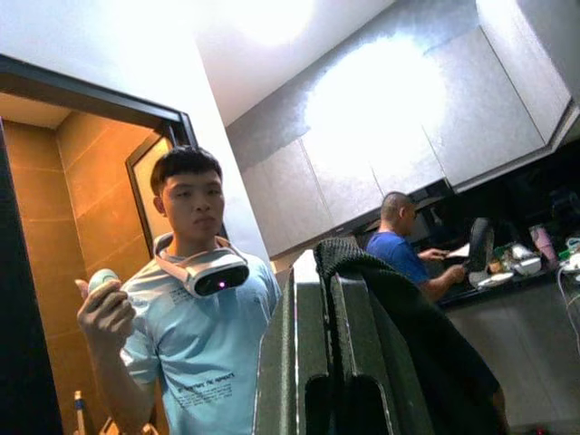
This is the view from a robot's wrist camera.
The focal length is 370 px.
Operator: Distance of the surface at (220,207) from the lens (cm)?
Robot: About 89.0 cm.
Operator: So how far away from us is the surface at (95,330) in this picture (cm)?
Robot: About 62.5 cm.
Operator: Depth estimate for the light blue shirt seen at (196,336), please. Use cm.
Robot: About 80.6 cm.
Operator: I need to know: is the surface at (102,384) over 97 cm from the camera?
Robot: No.
